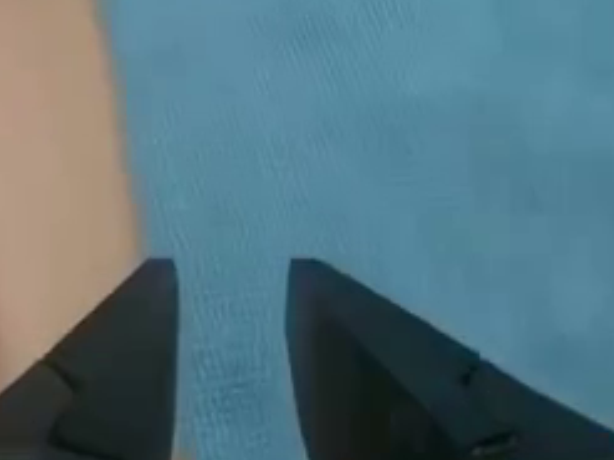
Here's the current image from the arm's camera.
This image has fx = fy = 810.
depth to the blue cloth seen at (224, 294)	153 mm
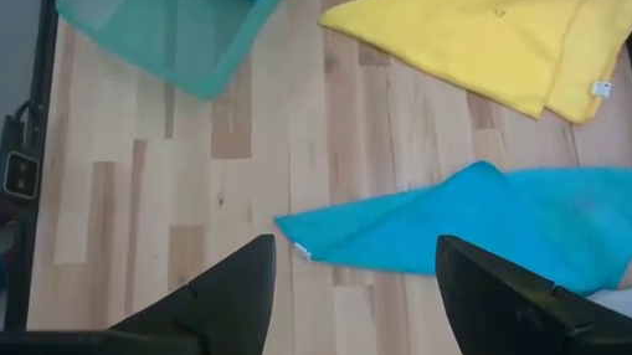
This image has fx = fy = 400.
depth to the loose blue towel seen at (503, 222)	454 mm
